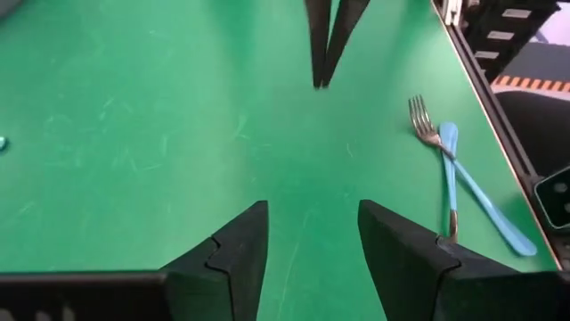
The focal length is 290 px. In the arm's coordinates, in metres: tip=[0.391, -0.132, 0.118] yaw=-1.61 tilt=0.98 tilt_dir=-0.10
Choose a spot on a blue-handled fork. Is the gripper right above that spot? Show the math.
Blue-handled fork: at (521, 244)
Going straight down, the gripper lands at: (287, 287)
Error right in the picture ≈ 0.191 m
Error up in the picture ≈ 0.036 m
Picture right, in the arm's axes = (cos(yaw), sin(yaw)) = (cos(-1.61), sin(-1.61)) = (-0.039, -0.999)
Picture up, in the arm's axes = (-sin(yaw), cos(yaw)) = (0.999, -0.039)
Move = error right × picture right + error up × picture up = 0.191 × (-0.039, -0.999) + 0.036 × (0.999, -0.039) = (0.029, -0.192) m
Goal = tip + move = (0.391, -0.132) + (0.029, -0.192) = (0.420, -0.324) m
Distance to move = √(0.029² + (-0.192)²) = 0.194 m
Lined up (within 0.02 m)? 0.194 ≥ 0.02, so no
